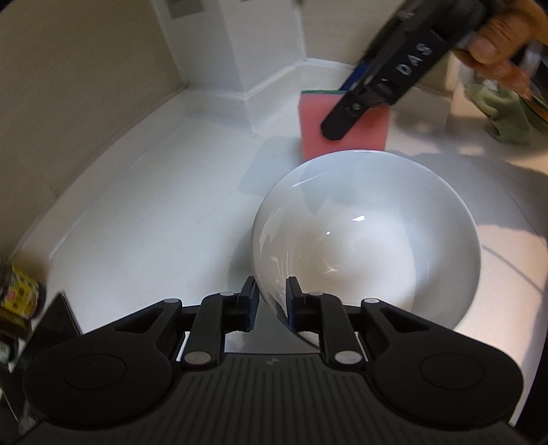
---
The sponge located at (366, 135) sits 19.6 cm from the camera.
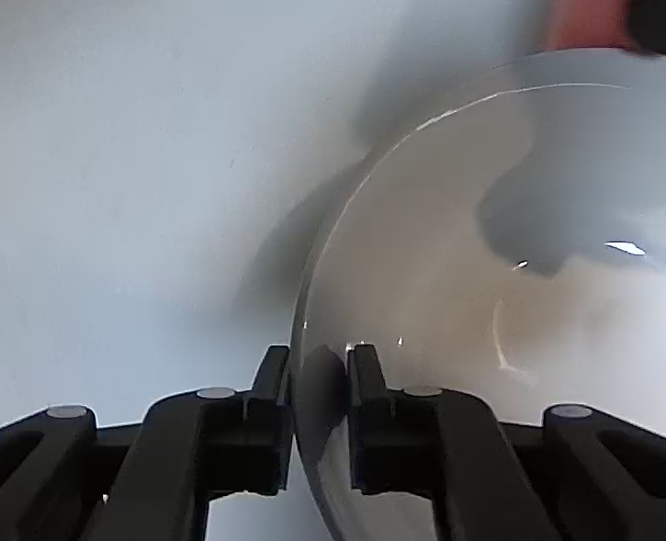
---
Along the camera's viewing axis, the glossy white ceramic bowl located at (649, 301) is 20.2 cm out.
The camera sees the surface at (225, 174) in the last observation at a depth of 26.1 cm.
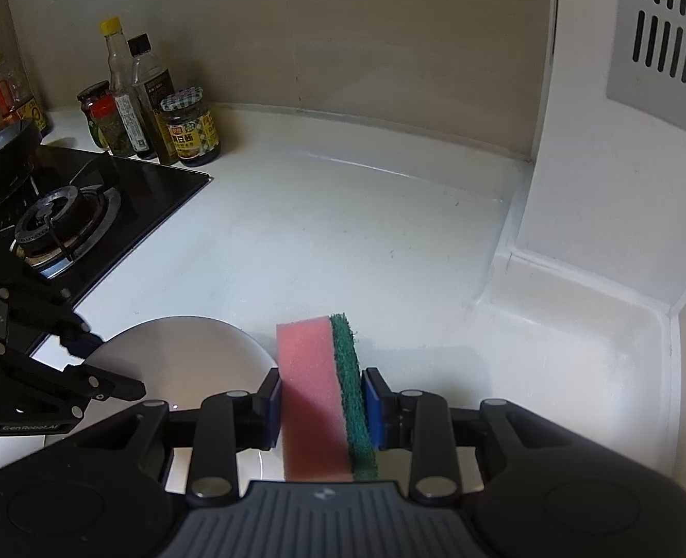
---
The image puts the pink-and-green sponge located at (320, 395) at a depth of 12.6 cm.
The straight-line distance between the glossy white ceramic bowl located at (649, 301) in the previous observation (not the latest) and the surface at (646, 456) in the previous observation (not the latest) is 13.3 cm.
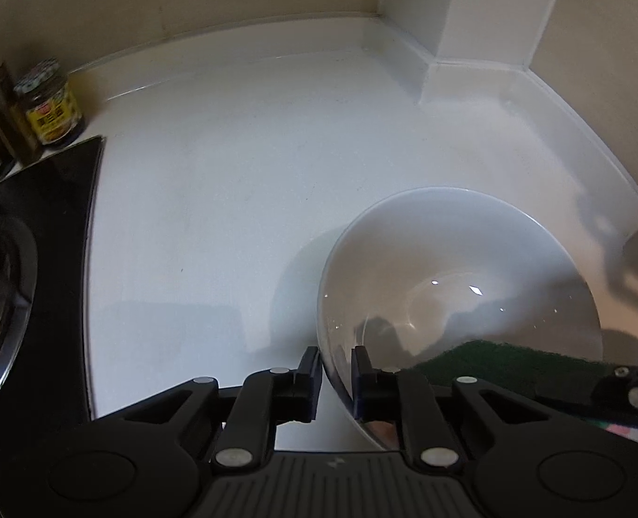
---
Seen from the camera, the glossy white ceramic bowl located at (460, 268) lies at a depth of 20.6 cm.
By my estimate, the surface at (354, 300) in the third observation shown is 31.6 cm from the camera.
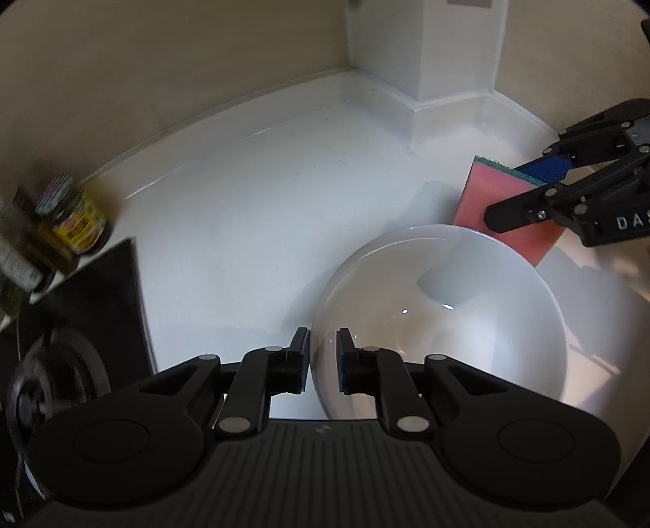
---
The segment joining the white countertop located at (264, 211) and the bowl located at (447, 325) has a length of 22.2 cm.
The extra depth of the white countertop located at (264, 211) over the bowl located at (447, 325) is 12.6 cm.
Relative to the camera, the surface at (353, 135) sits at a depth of 38.3 cm.
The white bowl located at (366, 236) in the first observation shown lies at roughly 21.0 cm from the camera.
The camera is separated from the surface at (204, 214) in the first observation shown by 29.8 cm.
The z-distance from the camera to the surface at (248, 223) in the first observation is 27.9 cm.
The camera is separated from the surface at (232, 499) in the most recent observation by 4.0 cm.
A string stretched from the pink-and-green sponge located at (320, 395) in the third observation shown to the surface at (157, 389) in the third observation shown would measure 14.5 cm.
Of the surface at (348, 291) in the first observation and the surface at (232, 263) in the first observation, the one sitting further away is the surface at (232, 263) in the first observation.
